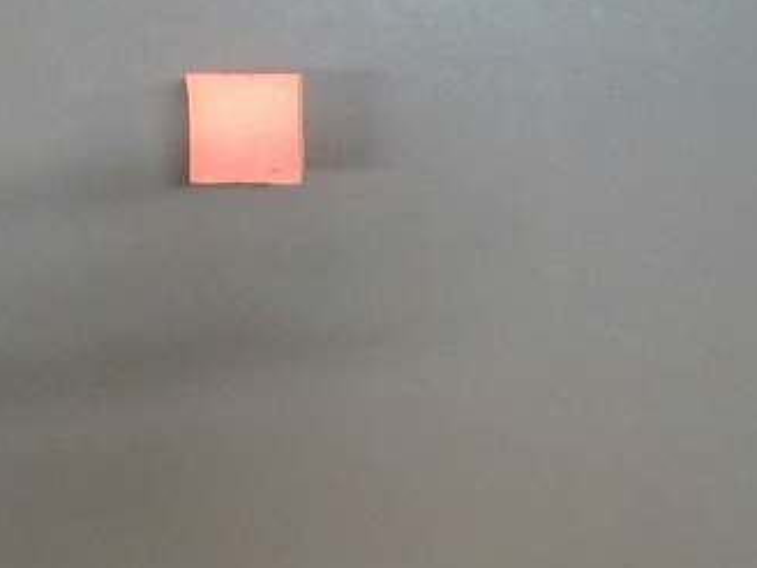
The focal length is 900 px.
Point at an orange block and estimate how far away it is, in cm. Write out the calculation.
Position in the image: (243, 114)
Opposite edges: (190, 128), (303, 128)
Size in the image = 303 - 190 = 113 px
True size ≈ 6.3 cm
Depth = focal length * true size / size in the image = 900 * 6.3 / 113 = 50.2 cm
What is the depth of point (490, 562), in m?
0.640
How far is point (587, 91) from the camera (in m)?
0.540
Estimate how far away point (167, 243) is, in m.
0.570
